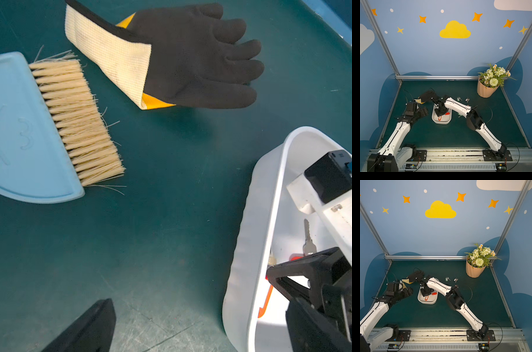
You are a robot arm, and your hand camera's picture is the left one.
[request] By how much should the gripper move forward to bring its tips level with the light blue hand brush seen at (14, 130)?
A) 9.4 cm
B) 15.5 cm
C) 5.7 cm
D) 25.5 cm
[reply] A
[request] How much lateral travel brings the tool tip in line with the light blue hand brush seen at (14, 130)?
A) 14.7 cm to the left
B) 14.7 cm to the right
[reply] A
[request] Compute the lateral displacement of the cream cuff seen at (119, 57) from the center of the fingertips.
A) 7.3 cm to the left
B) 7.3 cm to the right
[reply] A
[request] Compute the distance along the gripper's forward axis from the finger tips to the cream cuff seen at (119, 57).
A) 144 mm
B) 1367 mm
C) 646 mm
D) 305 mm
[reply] A
